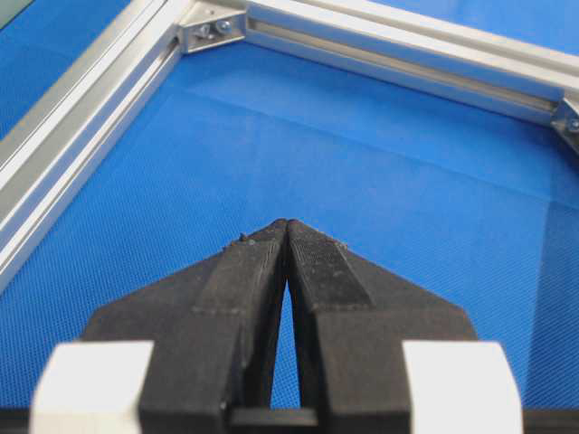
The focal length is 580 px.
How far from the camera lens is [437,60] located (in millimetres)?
316

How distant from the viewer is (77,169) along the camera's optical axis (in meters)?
0.270

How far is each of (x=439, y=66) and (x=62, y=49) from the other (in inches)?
8.74

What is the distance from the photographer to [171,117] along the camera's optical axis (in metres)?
0.311

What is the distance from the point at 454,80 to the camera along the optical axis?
0.324 metres

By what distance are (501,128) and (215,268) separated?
10.12 inches

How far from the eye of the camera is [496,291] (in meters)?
0.253

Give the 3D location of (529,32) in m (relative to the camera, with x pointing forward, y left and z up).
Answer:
(0.382, -0.167, 0.121)

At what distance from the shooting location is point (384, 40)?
32.0 cm

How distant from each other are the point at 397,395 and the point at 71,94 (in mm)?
257

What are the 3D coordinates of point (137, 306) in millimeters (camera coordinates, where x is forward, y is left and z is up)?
(79, 20, -13)

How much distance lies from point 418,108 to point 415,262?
0.105 m

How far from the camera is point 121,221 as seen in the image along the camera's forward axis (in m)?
0.265

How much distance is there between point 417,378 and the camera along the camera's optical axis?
2.54 inches

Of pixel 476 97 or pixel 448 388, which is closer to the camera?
pixel 448 388

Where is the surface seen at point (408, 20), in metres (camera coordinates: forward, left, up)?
(0.326, -0.073, 0.110)

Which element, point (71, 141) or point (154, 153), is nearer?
point (71, 141)

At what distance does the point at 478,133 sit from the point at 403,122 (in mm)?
41

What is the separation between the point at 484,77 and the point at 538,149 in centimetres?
4.9

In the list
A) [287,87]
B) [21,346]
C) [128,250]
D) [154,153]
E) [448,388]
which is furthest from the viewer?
[287,87]

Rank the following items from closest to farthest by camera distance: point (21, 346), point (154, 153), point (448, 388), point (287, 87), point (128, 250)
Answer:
point (448, 388) → point (21, 346) → point (128, 250) → point (154, 153) → point (287, 87)

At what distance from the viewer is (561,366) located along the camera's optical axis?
0.764 ft

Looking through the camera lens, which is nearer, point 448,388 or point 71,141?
point 448,388
